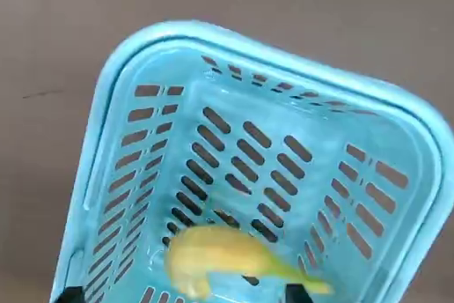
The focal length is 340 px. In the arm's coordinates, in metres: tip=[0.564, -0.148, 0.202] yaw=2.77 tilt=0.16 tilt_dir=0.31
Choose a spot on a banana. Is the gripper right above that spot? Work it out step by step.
Banana: pixel (228, 254)
Going straight down, the gripper lands at: (223, 180)
Error right in the image: about 0.009 m
Error up in the image: about -0.046 m
Image right, in the arm's axes = (cos(yaw), sin(yaw)) = (cos(2.77), sin(2.77)) = (-0.932, 0.363)
Image up, in the arm's axes = (-sin(yaw), cos(yaw)) = (-0.363, -0.932)
Move = error right * image right + error up * image up = 0.009 * (-0.932, 0.363) + (-0.046) * (-0.363, -0.932) = (0.008, 0.046) m
Target = tip + move = (0.564, -0.148) + (0.008, 0.046) = (0.572, -0.102) m
Length of the move = sqrt(0.008^2 + 0.046^2) = 0.047 m
Lined up (within 0.02 m)? 0.047 >= 0.02, so no
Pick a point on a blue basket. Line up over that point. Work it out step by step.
Blue basket: pixel (144, 52)
Going straight down, the gripper lands at: (223, 180)
Error right in the image: about -0.030 m
Error up in the image: about 0.107 m
Image right, in the arm's axes = (cos(yaw), sin(yaw)) = (cos(2.77), sin(2.77)) = (-0.932, 0.363)
Image up, in the arm's axes = (-sin(yaw), cos(yaw)) = (-0.363, -0.932)
Move = error right * image right + error up * image up = -0.030 * (-0.932, 0.363) + 0.107 * (-0.363, -0.932) = (-0.011, -0.111) m
Target = tip + move = (0.564, -0.148) + (-0.011, -0.111) = (0.553, -0.259) m
Length of the move = sqrt((-0.011)^2 + (-0.111)^2) = 0.112 m
Lined up already (within 0.02 m)? 0.112 >= 0.02, so no
